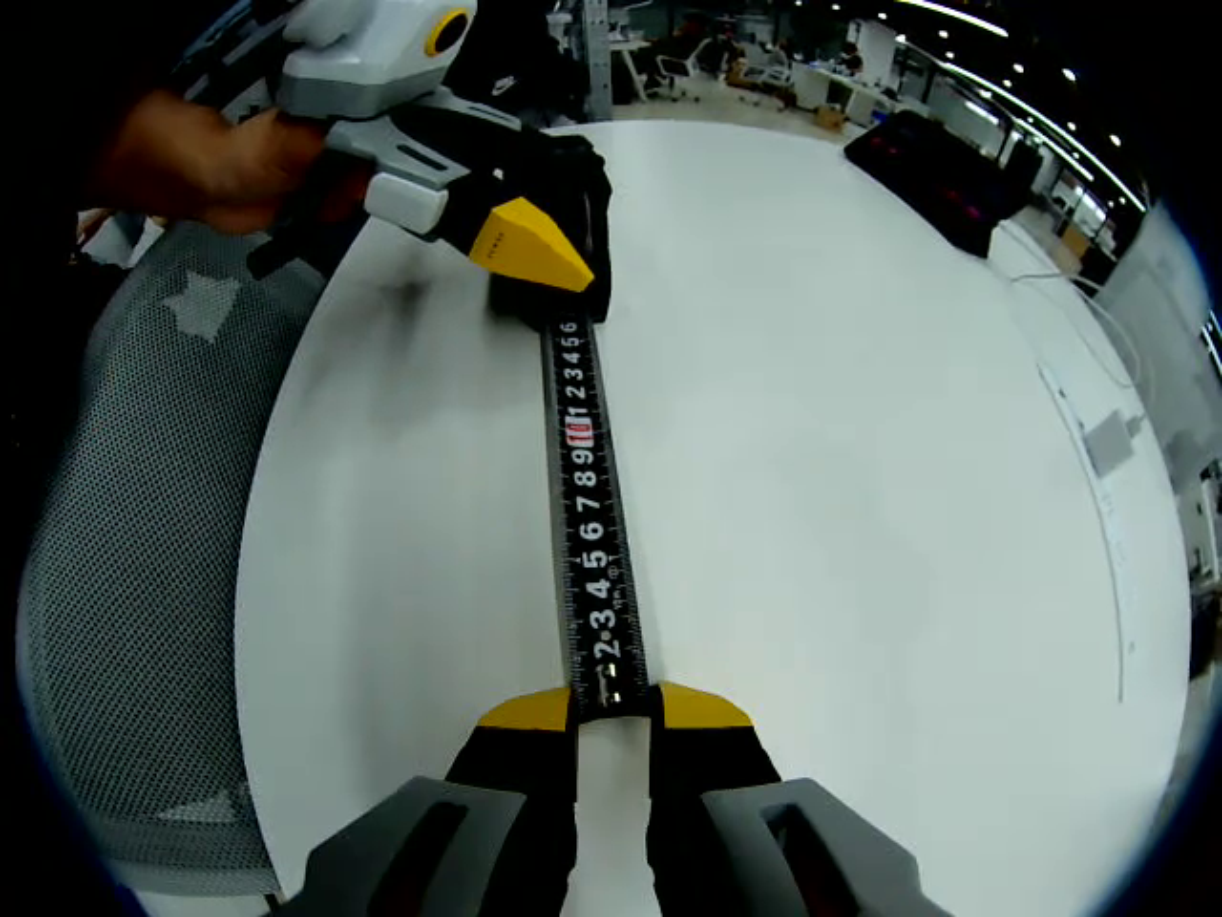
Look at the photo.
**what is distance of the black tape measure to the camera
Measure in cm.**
Approx. 10.6 centimeters.

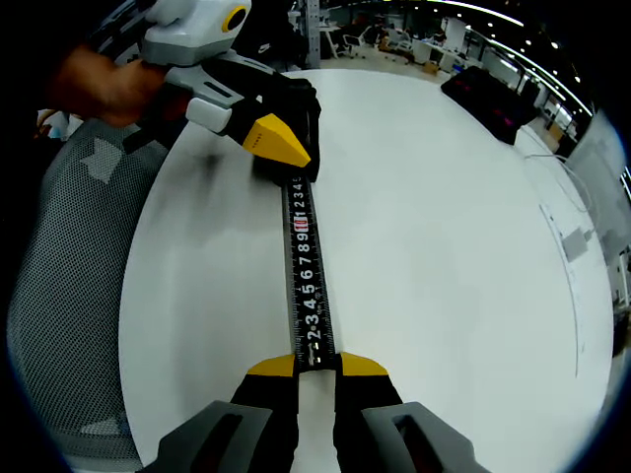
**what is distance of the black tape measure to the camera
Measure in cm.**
Approx. 10.7 centimeters.

